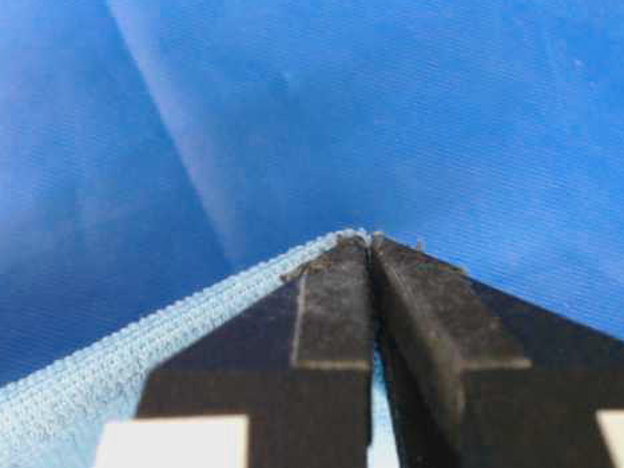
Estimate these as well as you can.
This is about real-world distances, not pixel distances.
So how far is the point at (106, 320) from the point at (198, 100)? Around 6.7 centimeters.
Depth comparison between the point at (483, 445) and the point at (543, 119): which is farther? The point at (543, 119).
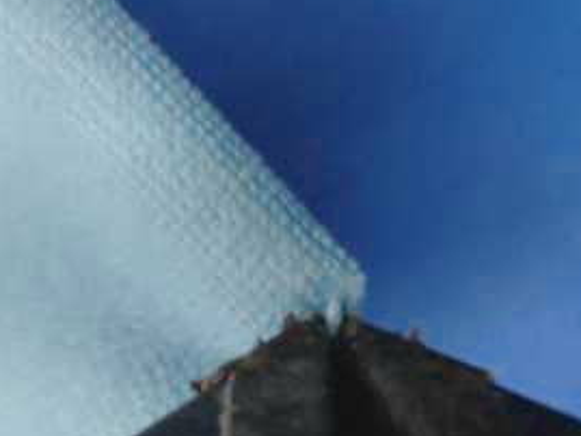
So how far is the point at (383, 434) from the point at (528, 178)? Around 12.2 centimeters.
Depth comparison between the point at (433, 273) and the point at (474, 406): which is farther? The point at (433, 273).
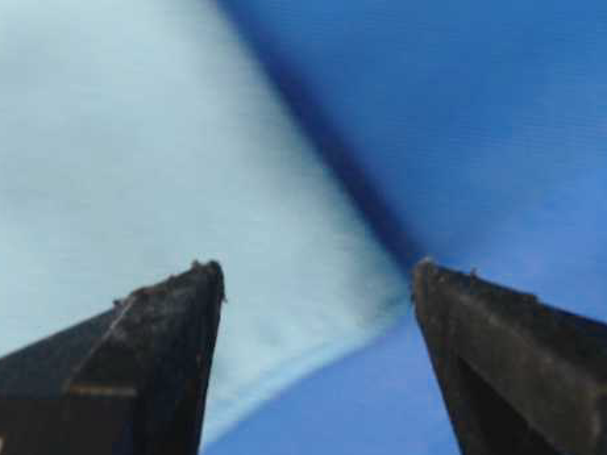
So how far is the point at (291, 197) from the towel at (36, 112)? Around 7.3 centimeters.
